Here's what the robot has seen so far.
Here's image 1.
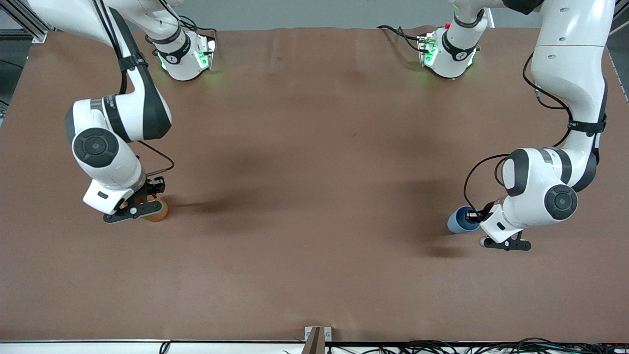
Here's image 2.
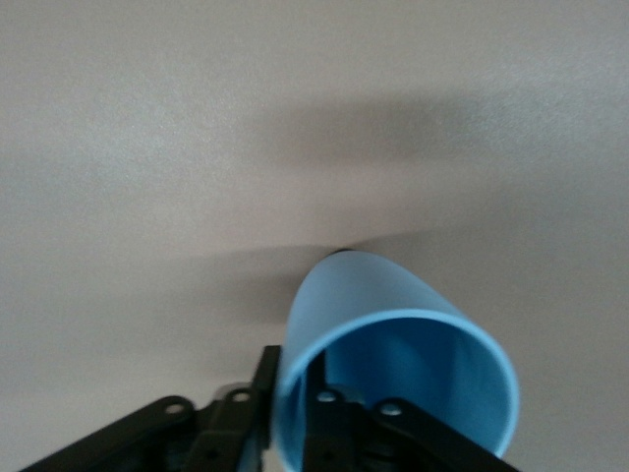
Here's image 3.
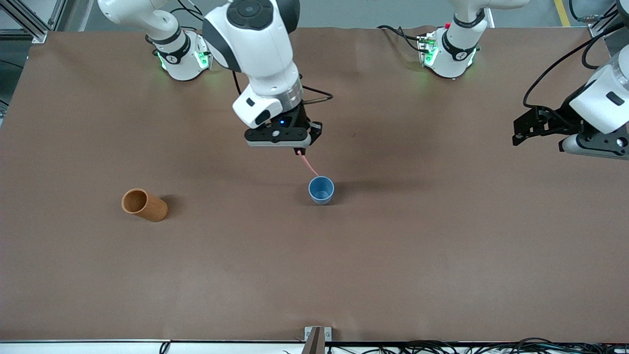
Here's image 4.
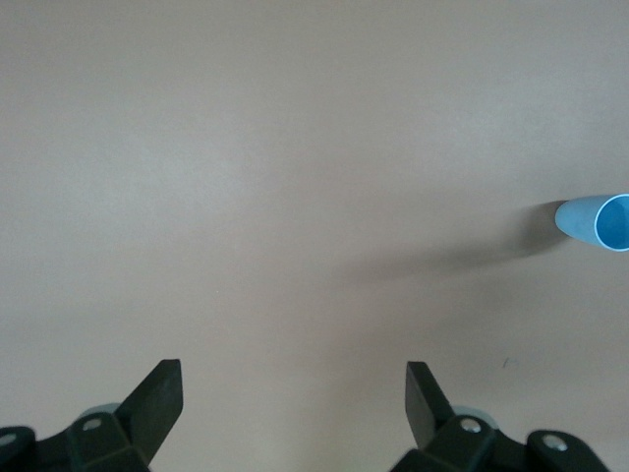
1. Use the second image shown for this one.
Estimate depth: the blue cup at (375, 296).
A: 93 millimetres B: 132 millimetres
B: 132 millimetres
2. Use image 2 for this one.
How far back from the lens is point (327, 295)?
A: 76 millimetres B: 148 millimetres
B: 148 millimetres
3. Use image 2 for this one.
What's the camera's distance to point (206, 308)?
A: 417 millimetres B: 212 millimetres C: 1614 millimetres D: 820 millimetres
B: 212 millimetres
